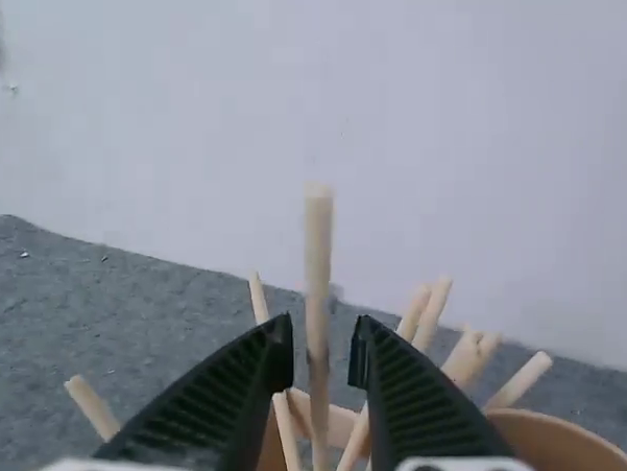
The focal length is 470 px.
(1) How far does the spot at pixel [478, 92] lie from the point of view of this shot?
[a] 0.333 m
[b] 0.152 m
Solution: [a] 0.333 m
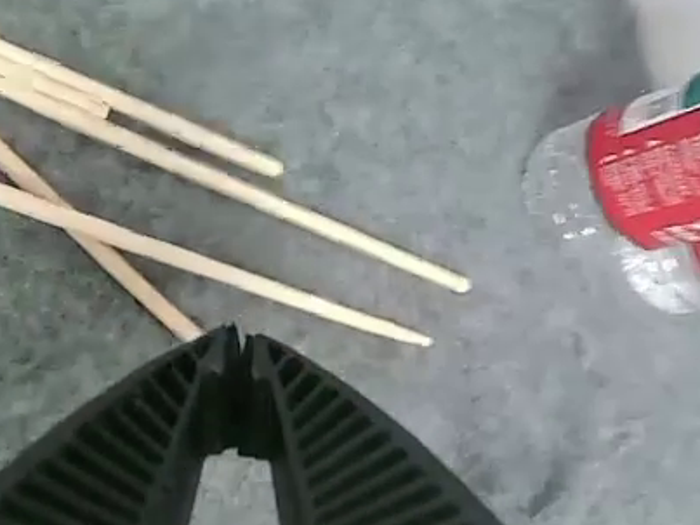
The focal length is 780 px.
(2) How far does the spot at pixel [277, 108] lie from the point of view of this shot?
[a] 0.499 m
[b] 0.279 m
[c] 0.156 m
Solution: [b] 0.279 m
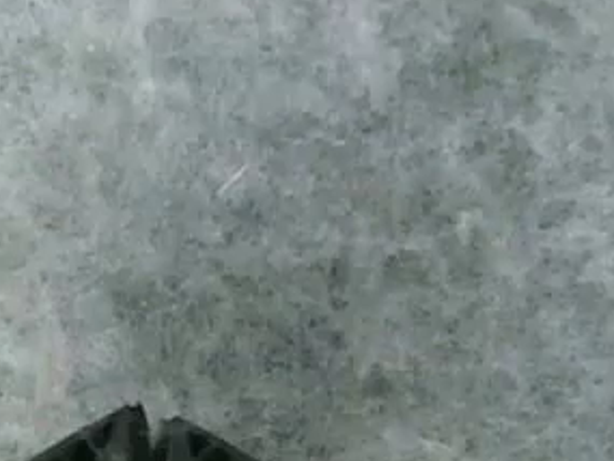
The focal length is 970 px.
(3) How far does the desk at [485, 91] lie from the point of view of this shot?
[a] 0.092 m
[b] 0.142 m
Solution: [b] 0.142 m
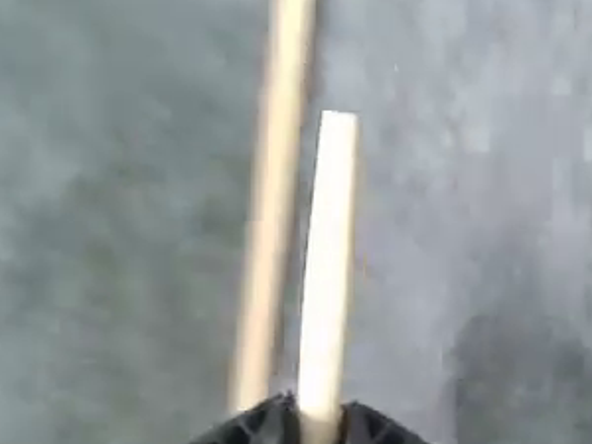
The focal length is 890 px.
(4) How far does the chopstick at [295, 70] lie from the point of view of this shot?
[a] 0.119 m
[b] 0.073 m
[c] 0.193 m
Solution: [c] 0.193 m
